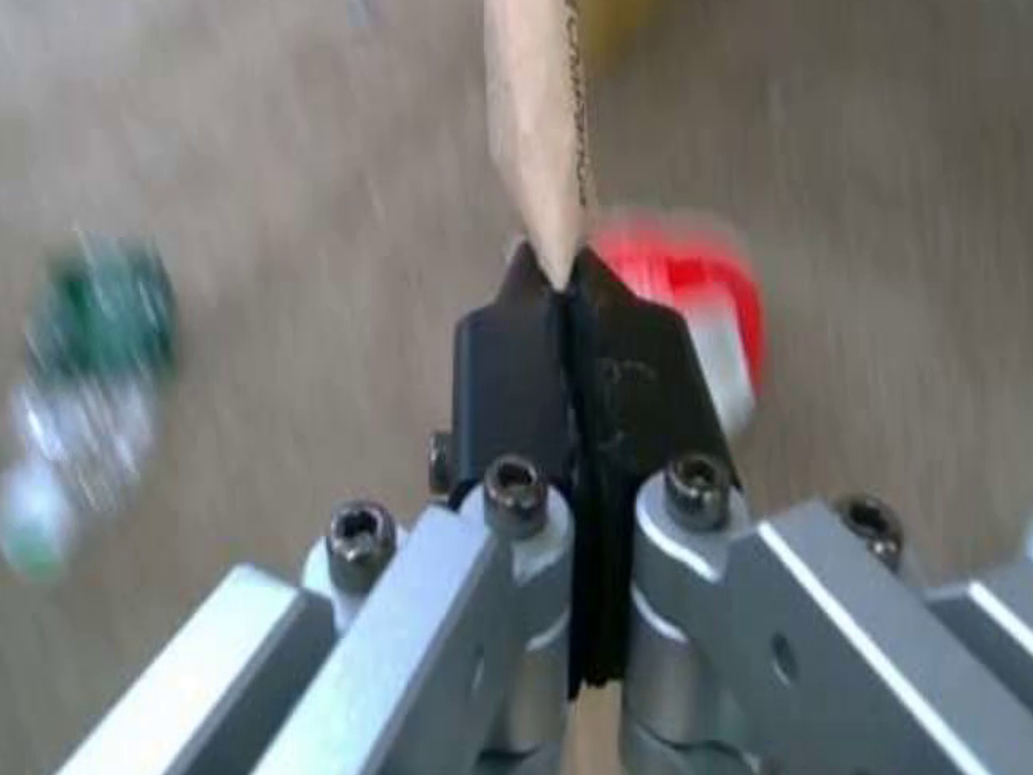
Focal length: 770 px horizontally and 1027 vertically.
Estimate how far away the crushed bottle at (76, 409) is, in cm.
47.7
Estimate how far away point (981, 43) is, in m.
0.643
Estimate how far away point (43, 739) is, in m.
0.365
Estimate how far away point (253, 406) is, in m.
0.458
